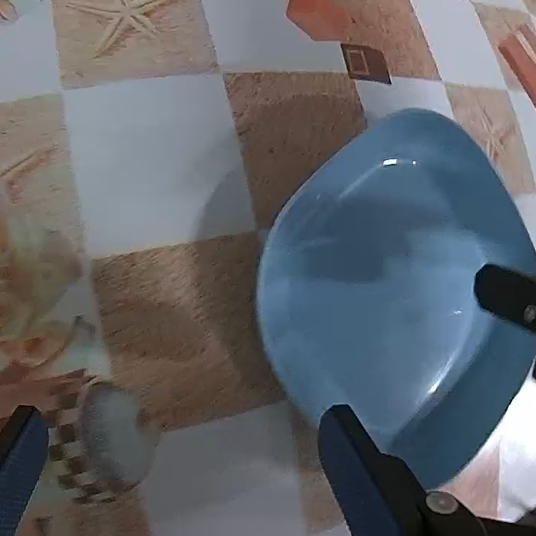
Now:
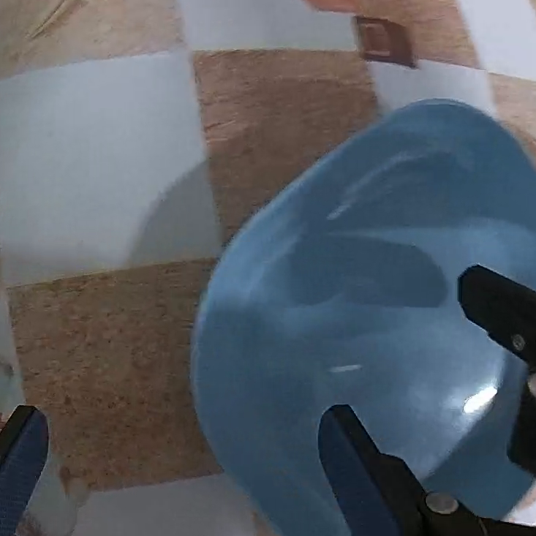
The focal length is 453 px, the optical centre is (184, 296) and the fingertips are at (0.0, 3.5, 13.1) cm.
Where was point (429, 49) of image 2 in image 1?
[400, 67]
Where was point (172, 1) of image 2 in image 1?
[205, 31]
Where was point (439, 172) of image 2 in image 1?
[419, 169]
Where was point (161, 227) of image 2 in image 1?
[212, 210]
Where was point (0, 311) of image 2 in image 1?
[84, 281]
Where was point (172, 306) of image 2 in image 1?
[224, 269]
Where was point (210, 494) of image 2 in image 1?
[263, 424]
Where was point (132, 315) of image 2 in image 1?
[194, 278]
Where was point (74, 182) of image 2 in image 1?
[142, 175]
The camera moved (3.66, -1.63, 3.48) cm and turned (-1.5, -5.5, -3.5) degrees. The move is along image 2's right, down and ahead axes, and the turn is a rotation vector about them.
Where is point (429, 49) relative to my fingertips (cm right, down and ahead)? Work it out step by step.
Match in image 1: (400, 67)
Lens distortion: significant, but it mostly cancels in the depth
Corrected for the turn = (400, 67) rotated by (1.5, 5.5, 3.5) degrees = (475, 55)
Parallax in x = 475 - 429 = 46 px
Pixels from centre = 475 - 184 = 291 px
Depth = (focal length * move right - pixels from centre * move ahead) / parallax = (453 * 3.66 - 291 * 3.48) / 46 = (1657.98 - 1012.68) / 46 = 645.3 / 46 = 14.0 cm
Right of the camera: about 9.7 cm
Down from the camera: about -9.7 cm
From the fingertips = (right, down, depth) - fingertips = (9.7, -9.7, 14.0) - (0.0, 3.5, 13.1) = (9.7, -13.2, 0.9) cm
Between the fingers? no
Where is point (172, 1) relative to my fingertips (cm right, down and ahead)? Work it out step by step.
Match in image 1: (205, 31)
Lens distortion: too large to triangulate
Estimated depth: about 13.1 cm
Right of the camera: about -0.4 cm
Down from the camera: about -10.1 cm
From the fingertips = (right, down, depth) - fingertips = (-0.4, -10.1, 13.1) - (0.0, 3.5, 13.1) = (-0.4, -13.6, 0.0) cm
Between the fingers? no
